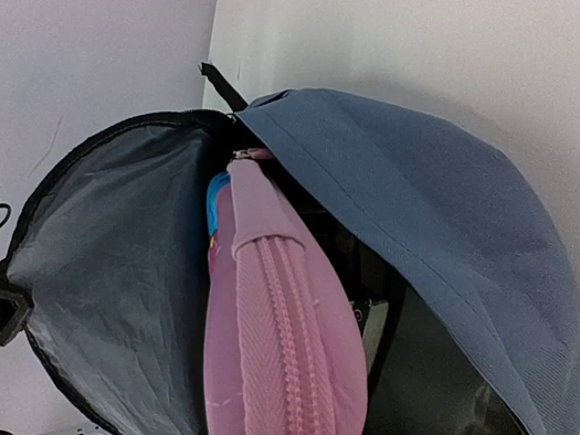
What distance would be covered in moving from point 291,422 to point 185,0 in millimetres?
769

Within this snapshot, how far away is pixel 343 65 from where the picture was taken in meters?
0.334

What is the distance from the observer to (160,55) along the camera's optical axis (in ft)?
2.088

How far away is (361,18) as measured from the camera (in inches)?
12.29

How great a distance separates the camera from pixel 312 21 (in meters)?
0.379

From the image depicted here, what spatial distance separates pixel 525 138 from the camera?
7.52 inches

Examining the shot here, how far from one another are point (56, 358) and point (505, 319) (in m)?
0.315

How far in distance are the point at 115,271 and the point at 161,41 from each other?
1.770 feet

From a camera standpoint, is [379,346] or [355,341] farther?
[379,346]

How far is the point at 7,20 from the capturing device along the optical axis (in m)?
0.477

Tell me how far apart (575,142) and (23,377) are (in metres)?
0.838

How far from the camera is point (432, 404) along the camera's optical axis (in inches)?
8.15

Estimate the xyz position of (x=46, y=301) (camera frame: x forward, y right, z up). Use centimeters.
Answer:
(25.2, -19.1, -6.4)

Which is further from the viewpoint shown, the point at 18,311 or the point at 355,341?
the point at 18,311

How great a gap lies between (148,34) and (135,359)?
0.591m

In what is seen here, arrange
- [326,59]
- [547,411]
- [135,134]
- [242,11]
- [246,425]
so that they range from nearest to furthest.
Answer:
[246,425] < [547,411] < [135,134] < [326,59] < [242,11]

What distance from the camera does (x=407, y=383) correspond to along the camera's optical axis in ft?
0.749

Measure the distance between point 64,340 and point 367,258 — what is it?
242 mm

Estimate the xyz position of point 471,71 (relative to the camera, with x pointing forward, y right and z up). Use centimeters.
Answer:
(22.1, 12.0, 9.8)

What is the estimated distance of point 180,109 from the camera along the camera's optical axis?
0.672 metres

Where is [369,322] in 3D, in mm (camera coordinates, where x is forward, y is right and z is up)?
(229, 50, -66)

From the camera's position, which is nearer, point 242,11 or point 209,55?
point 242,11

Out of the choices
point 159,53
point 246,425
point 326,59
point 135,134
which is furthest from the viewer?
point 159,53
